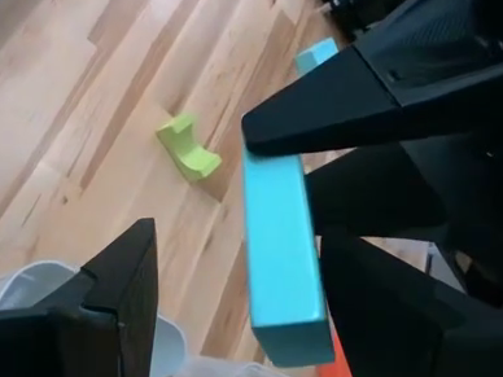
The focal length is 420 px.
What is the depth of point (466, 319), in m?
0.062
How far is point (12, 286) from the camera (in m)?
0.240
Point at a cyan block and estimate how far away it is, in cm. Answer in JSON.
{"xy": [288, 305], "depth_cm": 8.1}
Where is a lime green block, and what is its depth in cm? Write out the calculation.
Position in the image: (196, 161)
Edges: (171, 120), (208, 176)
Size in the image = √((208 - 171)² + (176 - 120)²) = 67 px
True size ≈ 6.4 cm
Distance from the camera = focal length · true size / size in the image = 420 · 6.4 / 67 = 40.1 cm
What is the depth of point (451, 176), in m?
0.134
